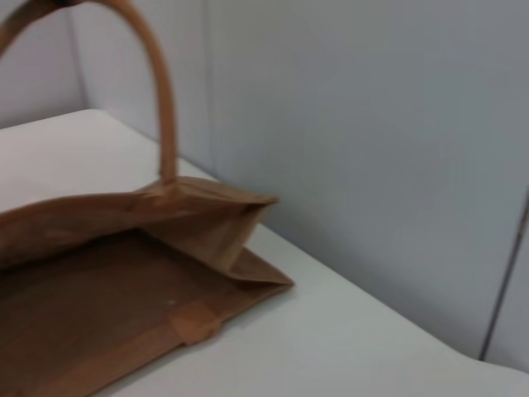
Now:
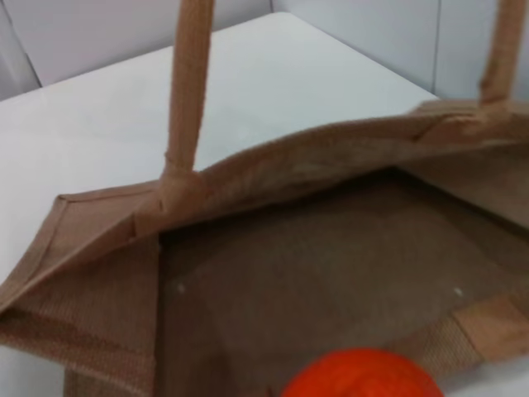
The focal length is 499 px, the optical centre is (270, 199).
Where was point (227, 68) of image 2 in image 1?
[36, 154]
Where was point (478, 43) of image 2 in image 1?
[239, 139]
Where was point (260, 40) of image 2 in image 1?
[71, 131]
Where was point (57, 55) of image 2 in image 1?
out of view
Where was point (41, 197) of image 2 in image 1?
out of view
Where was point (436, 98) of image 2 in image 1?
[217, 181]
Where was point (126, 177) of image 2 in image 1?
out of view
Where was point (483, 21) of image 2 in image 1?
[239, 123]
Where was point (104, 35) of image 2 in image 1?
out of view
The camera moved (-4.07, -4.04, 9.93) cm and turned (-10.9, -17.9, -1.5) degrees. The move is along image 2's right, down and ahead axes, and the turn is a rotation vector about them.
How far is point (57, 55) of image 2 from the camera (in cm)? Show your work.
In image 1: out of view, so can't triangulate
Depth by eye ≈ 70.2 cm
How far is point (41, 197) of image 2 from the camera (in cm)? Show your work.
In image 1: out of view, so can't triangulate
Depth by eye ≈ 50.6 cm
